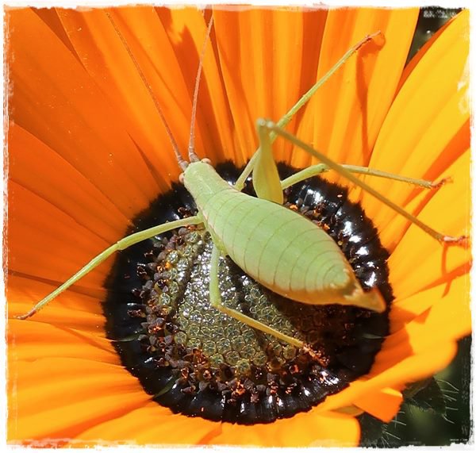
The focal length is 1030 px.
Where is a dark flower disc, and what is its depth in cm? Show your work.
Location: (228, 346)
Opposite edges: (106, 327), (389, 303)
Span in the image = √((389 - 106)² + (327 - 303)²) = 284 px
True span ≈ 2.0 cm
Depth = focal length × true span / span in the image = 1030 × 2.0 / 284 = 7.3 cm
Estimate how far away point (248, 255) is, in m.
0.066
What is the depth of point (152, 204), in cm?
8.2
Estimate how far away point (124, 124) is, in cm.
7.9
